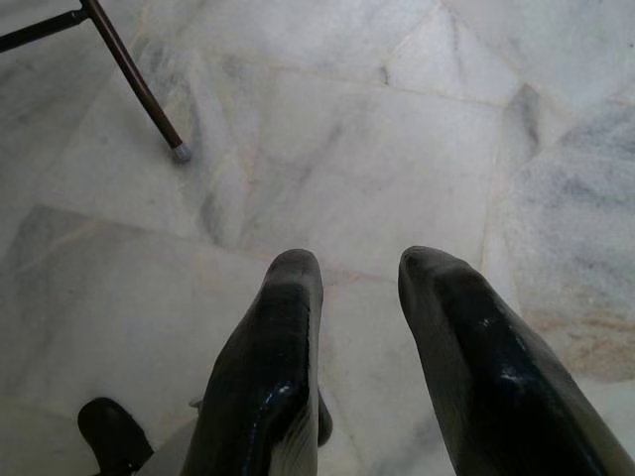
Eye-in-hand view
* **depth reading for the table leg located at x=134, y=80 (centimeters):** 58.9
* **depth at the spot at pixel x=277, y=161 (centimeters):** 67.9
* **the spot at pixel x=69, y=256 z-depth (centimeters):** 67.7
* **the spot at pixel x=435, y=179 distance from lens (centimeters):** 66.6
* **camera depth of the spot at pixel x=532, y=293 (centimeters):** 64.4
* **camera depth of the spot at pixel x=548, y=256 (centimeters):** 64.8
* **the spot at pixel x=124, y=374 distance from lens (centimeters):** 65.1
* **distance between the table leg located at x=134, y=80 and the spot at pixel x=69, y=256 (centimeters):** 31.8
